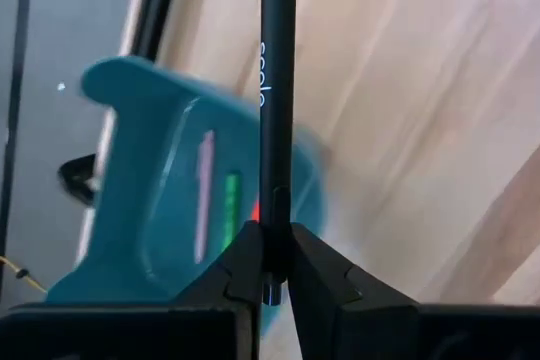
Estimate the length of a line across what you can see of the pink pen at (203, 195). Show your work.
Physical span ≈ 14.2 cm
Edge pixels: (201, 261), (206, 132)
Apparent span = √((206 - 201)² + (261 - 132)²) = 129 px
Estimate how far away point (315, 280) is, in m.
0.070
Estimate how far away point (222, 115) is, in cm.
30.8
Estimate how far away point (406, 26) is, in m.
0.238
